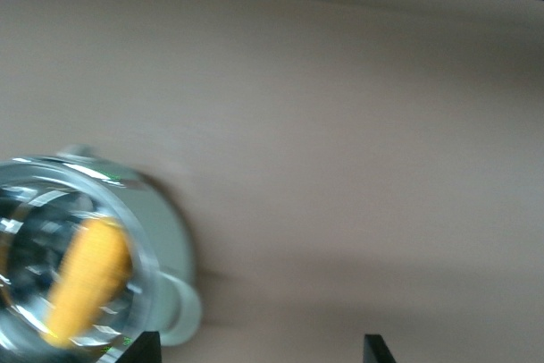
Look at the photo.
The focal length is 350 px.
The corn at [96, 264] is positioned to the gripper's left.
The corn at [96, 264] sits 0.382 meters from the camera.
